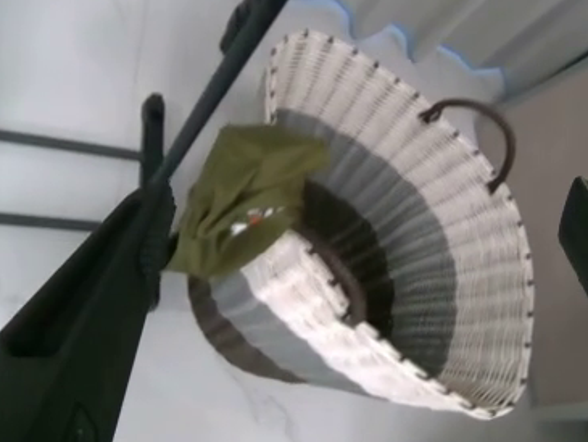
Operator: Please report the distance between the lens and the point at (574, 141).
Robot: 1189 millimetres
Operator: What is the distance between the point at (308, 310) and the point at (453, 142), measured point to point?
Robot: 312 millimetres
Operator: Give me the range from the camera to the point at (194, 428).
Robot: 868 millimetres
Operator: What's the distance to the point at (269, 339) from the camera position?
Robot: 736 millimetres
Operator: Is the point at (453, 142) set back farther from the camera than the point at (534, 142)?
Robot: nope
